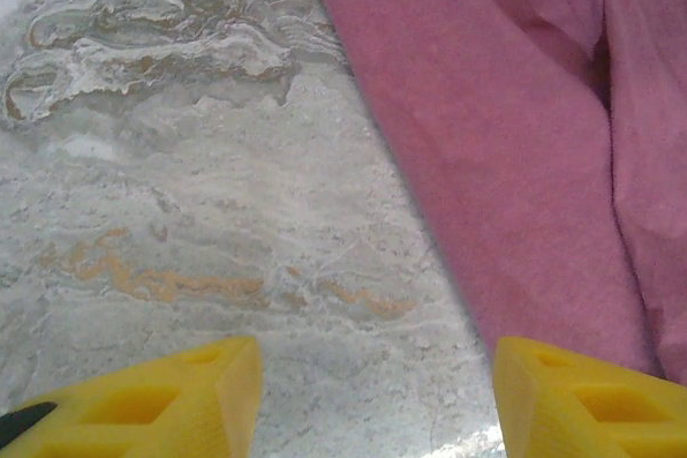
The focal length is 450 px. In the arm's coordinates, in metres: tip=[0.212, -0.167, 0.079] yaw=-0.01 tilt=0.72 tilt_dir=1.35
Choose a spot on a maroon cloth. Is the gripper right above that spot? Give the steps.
Maroon cloth: at (543, 58)
Going straight down, the gripper lands at: (344, 341)
Gap right in the image ≈ 0.082 m
Gap up in the image ≈ 0.113 m
Image right, in the arm's axes = (cos(yaw), sin(yaw)) = (cos(-0.01), sin(-0.01)) = (1.000, -0.010)
Image up, in the arm's axes = (-sin(yaw), cos(yaw)) = (0.010, 1.000)
Move = gap right × image right + gap up × image up = 0.082 × (1.000, -0.010) + 0.113 × (0.010, 1.000) = (0.083, 0.112) m
Goal = tip + move = (0.212, -0.167) + (0.083, 0.112) = (0.295, -0.055) m
Length of the move = √(0.083² + 0.112²) = 0.139 m
Lined up (within 0.02 m)? 0.139 ≥ 0.02, so no
